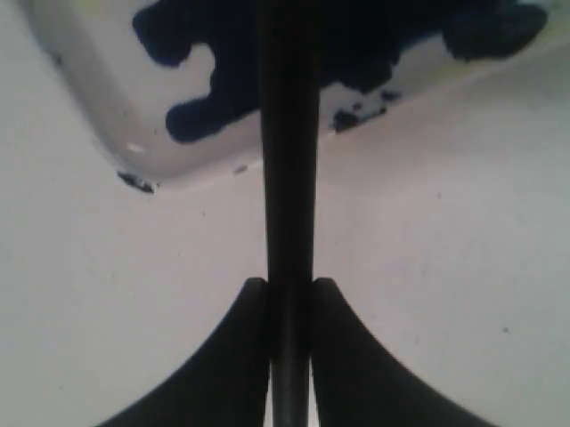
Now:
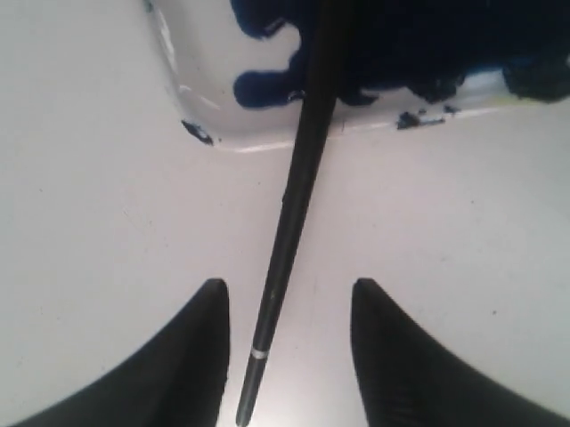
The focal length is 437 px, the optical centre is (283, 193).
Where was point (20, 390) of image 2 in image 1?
out of view
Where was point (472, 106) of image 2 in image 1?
[415, 85]
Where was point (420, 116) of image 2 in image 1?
[357, 112]
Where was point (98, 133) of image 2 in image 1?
[56, 204]
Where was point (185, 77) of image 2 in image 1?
[113, 126]
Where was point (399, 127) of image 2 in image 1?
[337, 130]
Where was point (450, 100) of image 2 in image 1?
[386, 85]
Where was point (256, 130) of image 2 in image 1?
[196, 166]
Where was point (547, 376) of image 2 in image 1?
out of view
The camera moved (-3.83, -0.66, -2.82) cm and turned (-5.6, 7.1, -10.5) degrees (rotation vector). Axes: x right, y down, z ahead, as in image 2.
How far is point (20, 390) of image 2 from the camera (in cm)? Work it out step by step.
In image 1: out of view, so can't triangulate
Estimated depth ≈ 37.6 cm
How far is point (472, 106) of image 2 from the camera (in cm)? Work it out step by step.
In image 1: (415, 85)
Lens distortion: small
Corrected for the turn = (415, 85) rotated by (5.6, -7.1, 10.5) degrees = (382, 64)
Parallax in x = 382 − 472 = -90 px
Pixels from centre = 382 − 283 = 99 px
Depth = (focal length × move right − pixels from centre × move ahead) ÷ parallax = (437 × (-3.83) − 99 × (-2.82)) ÷ (-90) = (-1673.71 − (-279.18)) ÷ (-90) = -1394.53 ÷ (-90) = 15.5 cm
